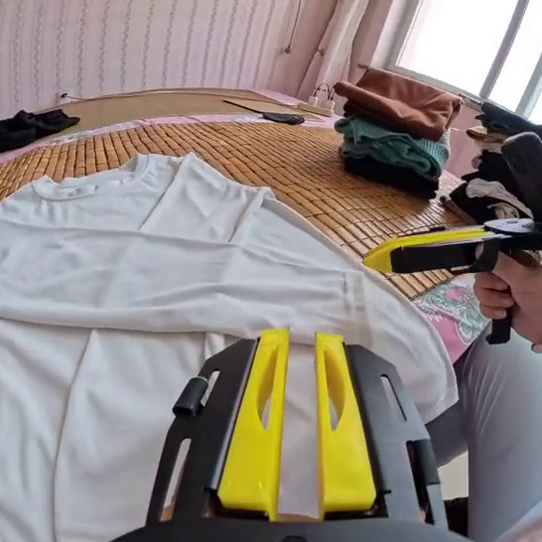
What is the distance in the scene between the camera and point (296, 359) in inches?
9.16

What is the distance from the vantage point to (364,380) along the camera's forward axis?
86 millimetres

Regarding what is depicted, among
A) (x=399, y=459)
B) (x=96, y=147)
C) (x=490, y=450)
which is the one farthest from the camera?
(x=96, y=147)

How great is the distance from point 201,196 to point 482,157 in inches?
27.49

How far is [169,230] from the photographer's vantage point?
34.7 cm

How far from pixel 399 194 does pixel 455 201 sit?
158 millimetres

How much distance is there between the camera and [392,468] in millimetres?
54

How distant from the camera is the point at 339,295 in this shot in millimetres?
298

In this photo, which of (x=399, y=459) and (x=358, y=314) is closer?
(x=399, y=459)

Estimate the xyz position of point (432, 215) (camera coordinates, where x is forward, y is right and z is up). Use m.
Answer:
(0.585, 0.369, 0.144)

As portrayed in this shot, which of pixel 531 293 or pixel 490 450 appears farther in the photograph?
pixel 490 450

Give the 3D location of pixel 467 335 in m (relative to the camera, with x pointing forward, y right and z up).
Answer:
(0.344, 0.293, -0.085)

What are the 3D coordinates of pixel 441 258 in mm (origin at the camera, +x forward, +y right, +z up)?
(181, 123, 14)

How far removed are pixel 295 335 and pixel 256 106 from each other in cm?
134.9

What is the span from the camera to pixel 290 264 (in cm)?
32.7

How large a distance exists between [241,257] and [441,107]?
66.7 cm

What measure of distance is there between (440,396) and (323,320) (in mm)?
175

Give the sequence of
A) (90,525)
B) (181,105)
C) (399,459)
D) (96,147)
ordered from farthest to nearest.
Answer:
1. (181,105)
2. (96,147)
3. (90,525)
4. (399,459)

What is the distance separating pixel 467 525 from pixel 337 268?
475mm

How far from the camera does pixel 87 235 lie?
0.321m

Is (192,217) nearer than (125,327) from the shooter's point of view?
No

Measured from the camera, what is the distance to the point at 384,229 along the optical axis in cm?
47.0

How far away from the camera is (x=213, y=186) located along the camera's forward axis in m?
0.470
